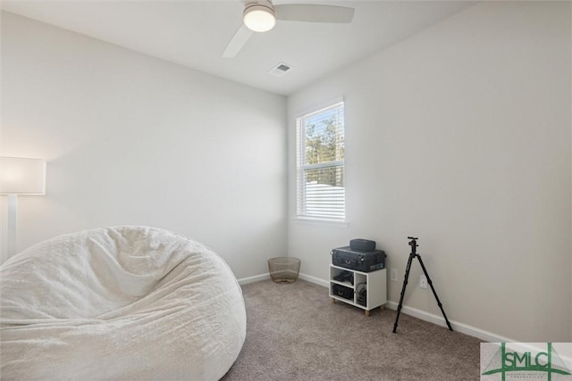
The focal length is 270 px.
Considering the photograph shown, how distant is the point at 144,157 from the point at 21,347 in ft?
6.73

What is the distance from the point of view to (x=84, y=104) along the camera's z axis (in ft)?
8.68

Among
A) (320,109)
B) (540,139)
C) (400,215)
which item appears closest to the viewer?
(540,139)

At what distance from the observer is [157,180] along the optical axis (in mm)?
3045

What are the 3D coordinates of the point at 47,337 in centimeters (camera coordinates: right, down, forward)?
(-113, 70, 131)

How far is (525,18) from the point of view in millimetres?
1994

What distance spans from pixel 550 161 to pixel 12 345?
3250mm

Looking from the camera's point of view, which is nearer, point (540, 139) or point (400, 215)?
point (540, 139)

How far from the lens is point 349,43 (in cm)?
278

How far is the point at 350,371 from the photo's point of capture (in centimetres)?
178

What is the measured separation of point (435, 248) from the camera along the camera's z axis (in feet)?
8.10

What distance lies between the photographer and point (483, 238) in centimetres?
218

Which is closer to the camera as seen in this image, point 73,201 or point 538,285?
point 538,285

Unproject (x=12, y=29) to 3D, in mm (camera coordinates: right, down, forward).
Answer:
(-2333, -1374, 2348)

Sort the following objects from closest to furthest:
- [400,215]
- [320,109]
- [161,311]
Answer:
[161,311] → [400,215] → [320,109]

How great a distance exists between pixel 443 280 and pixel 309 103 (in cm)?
265

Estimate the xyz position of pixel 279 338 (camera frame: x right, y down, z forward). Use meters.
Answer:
(-0.05, 1.19, 2.20)

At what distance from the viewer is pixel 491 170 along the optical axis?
2.15 meters

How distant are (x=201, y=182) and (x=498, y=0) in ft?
10.7

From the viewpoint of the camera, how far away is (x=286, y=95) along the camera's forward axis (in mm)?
4145

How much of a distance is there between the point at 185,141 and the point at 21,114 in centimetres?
140

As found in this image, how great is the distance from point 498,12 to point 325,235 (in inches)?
105

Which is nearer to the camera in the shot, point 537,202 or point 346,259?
point 537,202
